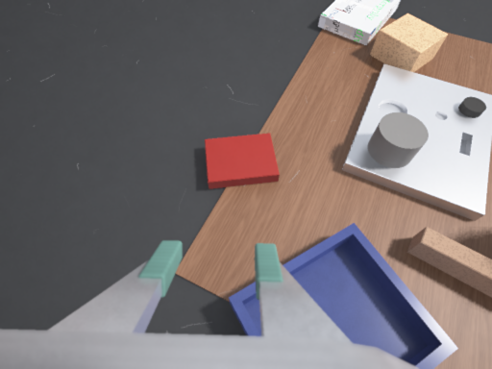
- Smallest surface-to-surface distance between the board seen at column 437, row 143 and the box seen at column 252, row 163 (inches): 2.9
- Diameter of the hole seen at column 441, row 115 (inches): 0.6
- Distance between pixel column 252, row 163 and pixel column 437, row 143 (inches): 8.3
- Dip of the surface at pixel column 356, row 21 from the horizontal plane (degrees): 1
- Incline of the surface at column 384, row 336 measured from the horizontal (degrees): 0
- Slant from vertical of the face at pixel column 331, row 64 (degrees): 90
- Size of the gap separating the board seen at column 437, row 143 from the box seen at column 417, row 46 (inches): 0.2
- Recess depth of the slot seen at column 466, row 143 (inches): 0.4
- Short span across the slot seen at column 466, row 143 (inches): 0.4
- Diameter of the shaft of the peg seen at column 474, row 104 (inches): 1.0
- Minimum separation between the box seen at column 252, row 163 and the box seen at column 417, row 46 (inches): 8.7
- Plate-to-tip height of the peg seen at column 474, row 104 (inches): 0.4
